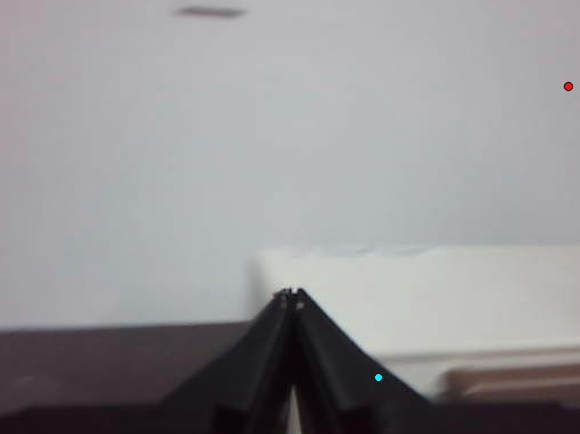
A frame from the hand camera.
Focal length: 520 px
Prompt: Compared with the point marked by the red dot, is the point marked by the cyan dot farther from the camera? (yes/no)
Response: no

